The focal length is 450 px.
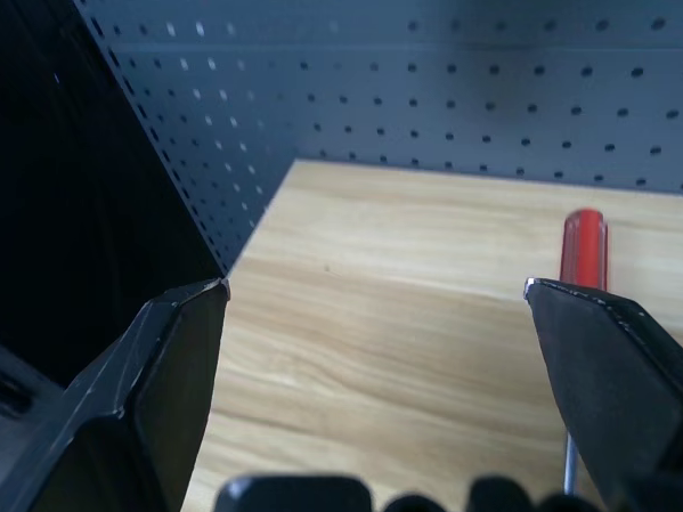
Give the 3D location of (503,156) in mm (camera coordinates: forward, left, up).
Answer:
(295, -106, 65)

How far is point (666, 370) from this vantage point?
0.065 metres

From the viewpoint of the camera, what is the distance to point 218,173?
1.399 feet

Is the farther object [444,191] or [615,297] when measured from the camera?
[444,191]

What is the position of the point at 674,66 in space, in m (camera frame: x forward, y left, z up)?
(0.220, -0.165, 0.094)

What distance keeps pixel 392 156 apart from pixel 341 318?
5.17 inches

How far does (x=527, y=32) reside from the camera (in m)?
0.231

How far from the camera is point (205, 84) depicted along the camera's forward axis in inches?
13.89

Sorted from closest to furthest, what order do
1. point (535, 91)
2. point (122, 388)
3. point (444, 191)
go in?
point (122, 388) → point (535, 91) → point (444, 191)

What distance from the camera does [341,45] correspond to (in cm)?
27.8

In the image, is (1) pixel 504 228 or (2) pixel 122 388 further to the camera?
(1) pixel 504 228

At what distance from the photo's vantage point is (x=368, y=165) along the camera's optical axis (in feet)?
1.130

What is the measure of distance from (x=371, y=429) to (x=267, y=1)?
25.8 cm

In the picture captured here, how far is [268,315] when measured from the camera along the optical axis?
0.277m

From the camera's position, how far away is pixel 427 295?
264mm

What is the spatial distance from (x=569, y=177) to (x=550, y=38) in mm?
94

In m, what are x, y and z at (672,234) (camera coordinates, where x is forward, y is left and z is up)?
(0.258, -0.191, 0.013)

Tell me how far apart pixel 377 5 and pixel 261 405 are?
0.229 m

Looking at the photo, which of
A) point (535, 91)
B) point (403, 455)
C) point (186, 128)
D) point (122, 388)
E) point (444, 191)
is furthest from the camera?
point (186, 128)

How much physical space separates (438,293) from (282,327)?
9.5 centimetres

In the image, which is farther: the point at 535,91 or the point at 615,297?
the point at 535,91

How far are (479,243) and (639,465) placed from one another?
0.722 feet

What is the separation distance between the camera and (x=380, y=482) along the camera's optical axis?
0.674ft
